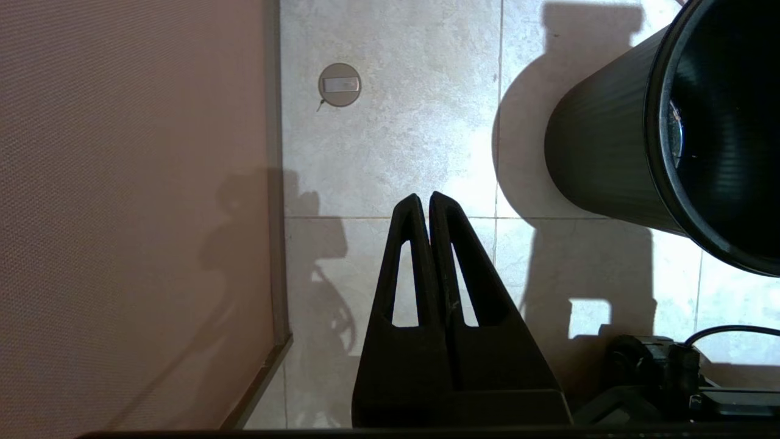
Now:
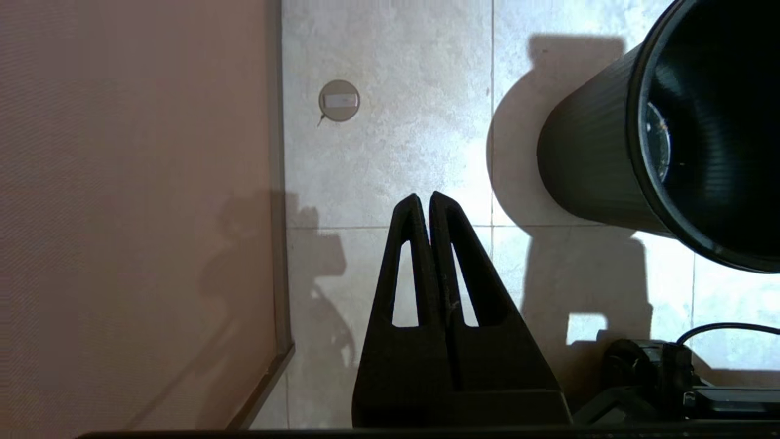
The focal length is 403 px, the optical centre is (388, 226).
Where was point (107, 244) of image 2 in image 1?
[90, 244]
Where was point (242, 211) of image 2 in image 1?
[238, 201]
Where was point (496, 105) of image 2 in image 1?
[504, 92]
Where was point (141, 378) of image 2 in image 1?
[130, 382]
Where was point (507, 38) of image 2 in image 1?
[516, 21]
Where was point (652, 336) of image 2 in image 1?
[655, 332]
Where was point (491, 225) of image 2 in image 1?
[495, 217]
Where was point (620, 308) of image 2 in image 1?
[623, 302]
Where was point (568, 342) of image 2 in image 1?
[570, 336]
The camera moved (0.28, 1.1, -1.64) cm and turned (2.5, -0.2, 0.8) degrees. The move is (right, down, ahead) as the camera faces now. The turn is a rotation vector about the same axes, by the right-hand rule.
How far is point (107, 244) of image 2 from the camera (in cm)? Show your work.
Match in image 1: (90, 244)
Lens distortion: small
Corrected for the turn = (90, 244) rotated by (-2.5, 0.2, -0.8) degrees = (92, 266)
Disparity in y = 266 − 244 = 22 px
Pixels from centre = 266 − 226 = 40 px
Depth = (focal length × move down − pixels from centre × move ahead) ÷ disparity = (403 × 1.1 − 40 × (-1.64)) ÷ 22 = (443.3 − (-65.6)) ÷ 22 = 508.9 ÷ 22 = 23.1 cm
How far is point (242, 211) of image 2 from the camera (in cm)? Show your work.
Match in image 1: (238, 201)
Lens distortion: small
Corrected for the turn = (238, 201) rotated by (-2.5, 0.2, -0.8) degrees = (240, 221)
Disparity in y = 221 − 211 = 10 px
Pixels from centre = 221 − 226 = -5 px
Depth = (focal length × move down − pixels from centre × move ahead) ÷ disparity = (403 × 1.1 − (-5) × (-1.64)) ÷ 10 = (443.3 − 8.2) ÷ 10 = 435.1 ÷ 10 = 43.5 cm
